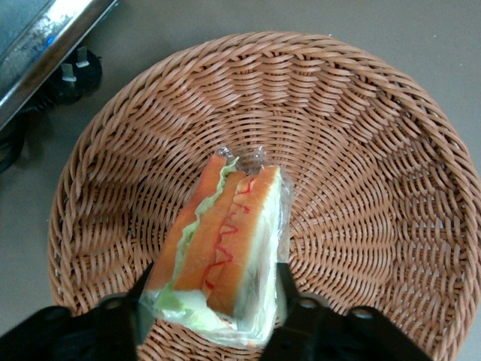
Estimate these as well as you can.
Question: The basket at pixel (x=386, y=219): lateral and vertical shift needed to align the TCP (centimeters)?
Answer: 12.9 centimeters right, 1.2 centimeters up

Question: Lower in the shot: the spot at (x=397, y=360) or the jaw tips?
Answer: the spot at (x=397, y=360)

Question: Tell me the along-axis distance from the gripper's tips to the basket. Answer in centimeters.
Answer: 7.3 centimeters

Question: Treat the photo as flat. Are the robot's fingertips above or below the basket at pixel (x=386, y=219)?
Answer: below

